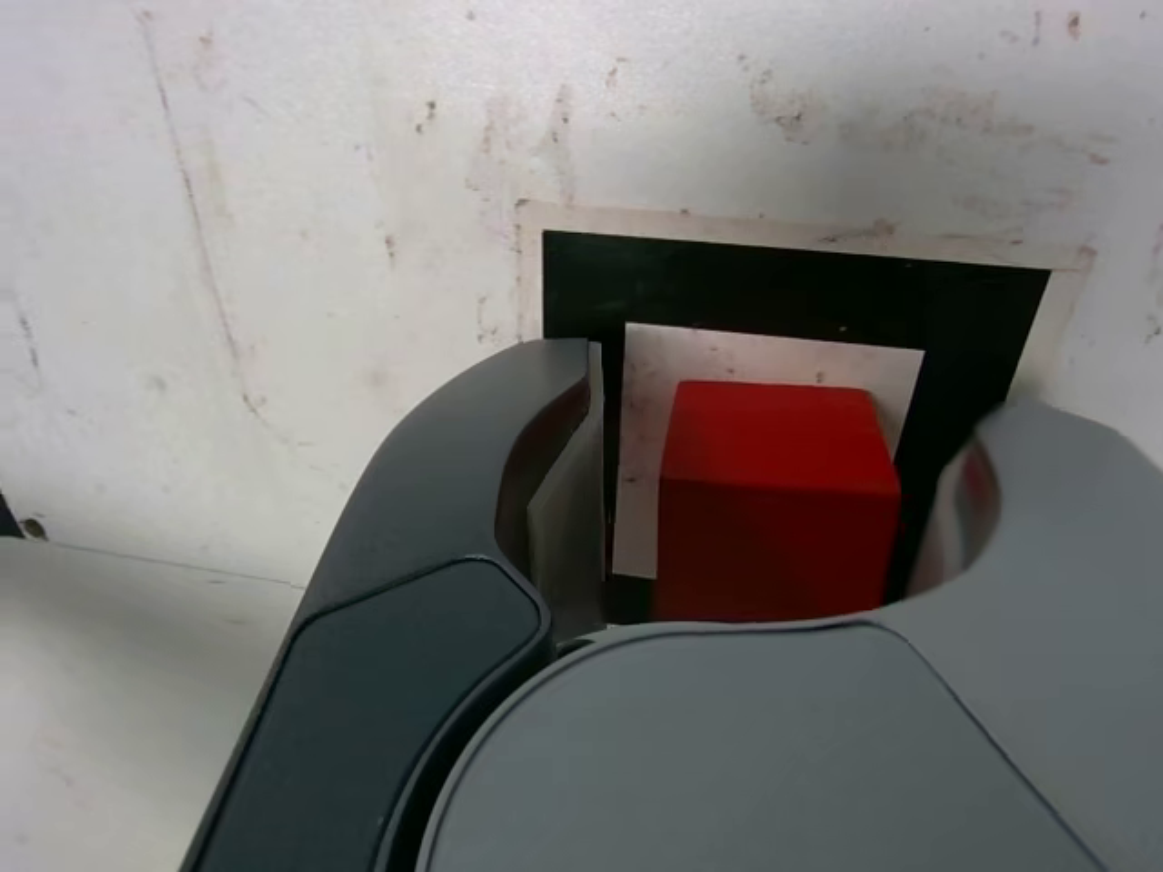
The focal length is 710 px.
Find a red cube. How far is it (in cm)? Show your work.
Location: (776, 489)
Edge pixels: (659, 499), (897, 510)
Apparent span = sqrt((897 - 659)^2 + (510 - 499)^2) = 238 px
Real span: about 3.9 cm
Depth = focal length * real span / apparent span = 710 * 3.9 / 238 = 11.6 cm
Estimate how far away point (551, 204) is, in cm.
14.1
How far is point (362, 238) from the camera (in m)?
0.153
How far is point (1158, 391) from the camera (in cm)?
13.8
